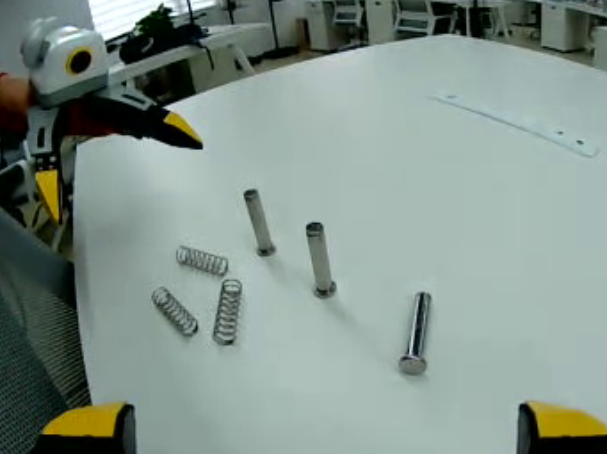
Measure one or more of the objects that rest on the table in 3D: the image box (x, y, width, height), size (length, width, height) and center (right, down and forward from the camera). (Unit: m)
- metal pin: [306, 223, 30, 76], [0.016, 0.012, 0.058], [0.012, 0.025, 0.259] m

